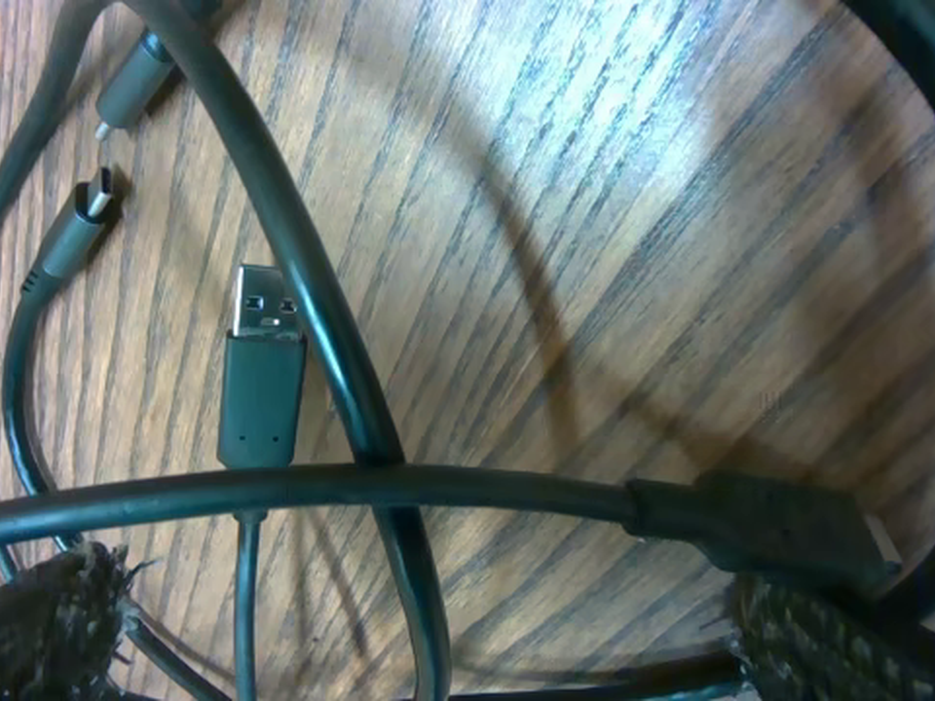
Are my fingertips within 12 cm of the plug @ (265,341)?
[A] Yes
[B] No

A

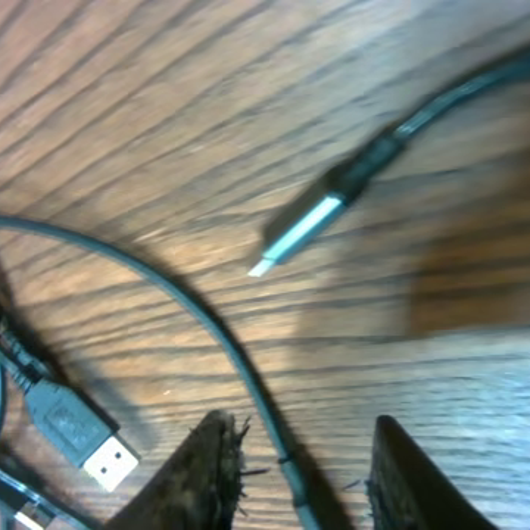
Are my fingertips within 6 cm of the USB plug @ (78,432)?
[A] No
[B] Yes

A

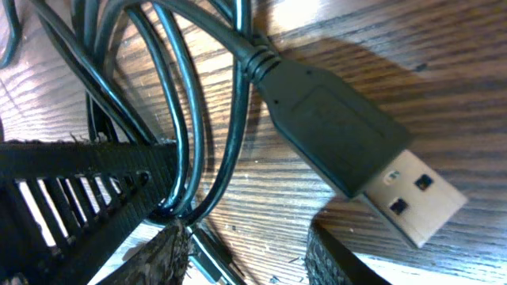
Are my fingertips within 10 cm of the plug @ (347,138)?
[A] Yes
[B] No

A

